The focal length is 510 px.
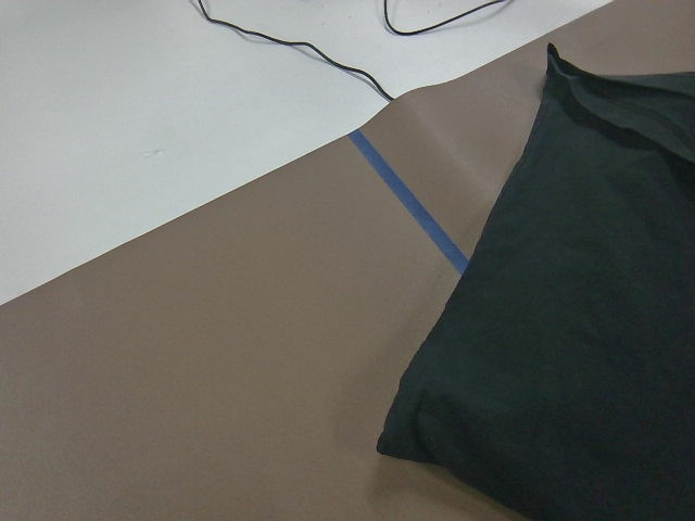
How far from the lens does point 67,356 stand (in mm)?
332

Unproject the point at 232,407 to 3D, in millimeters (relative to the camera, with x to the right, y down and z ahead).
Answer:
(-69, 86, 302)

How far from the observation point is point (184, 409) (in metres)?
0.305

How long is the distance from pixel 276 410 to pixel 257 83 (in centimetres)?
43.3

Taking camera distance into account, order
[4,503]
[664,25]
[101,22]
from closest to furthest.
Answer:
[4,503], [664,25], [101,22]

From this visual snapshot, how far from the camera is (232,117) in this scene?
576 millimetres

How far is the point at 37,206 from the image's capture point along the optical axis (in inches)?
21.25

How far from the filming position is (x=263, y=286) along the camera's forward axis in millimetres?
340

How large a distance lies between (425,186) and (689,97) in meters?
0.207

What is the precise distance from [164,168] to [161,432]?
332mm

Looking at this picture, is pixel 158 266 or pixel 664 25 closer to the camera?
pixel 158 266

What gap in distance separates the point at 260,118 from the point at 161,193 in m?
0.138

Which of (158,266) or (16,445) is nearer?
(16,445)

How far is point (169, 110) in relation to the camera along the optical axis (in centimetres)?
59.5

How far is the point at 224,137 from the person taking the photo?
1.842 feet

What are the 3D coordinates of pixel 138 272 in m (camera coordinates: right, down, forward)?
(-0.148, 0.007, 0.358)

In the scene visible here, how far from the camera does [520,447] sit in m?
0.259

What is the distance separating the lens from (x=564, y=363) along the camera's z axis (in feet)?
0.930

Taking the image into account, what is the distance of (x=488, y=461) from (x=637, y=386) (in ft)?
0.305

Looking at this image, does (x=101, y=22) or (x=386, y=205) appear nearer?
(x=386, y=205)

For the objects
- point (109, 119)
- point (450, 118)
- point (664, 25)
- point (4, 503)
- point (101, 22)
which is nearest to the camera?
point (4, 503)

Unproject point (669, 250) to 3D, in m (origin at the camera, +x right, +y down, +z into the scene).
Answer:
(0.201, -0.008, 0.315)

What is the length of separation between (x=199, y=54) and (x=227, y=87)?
3.20 inches
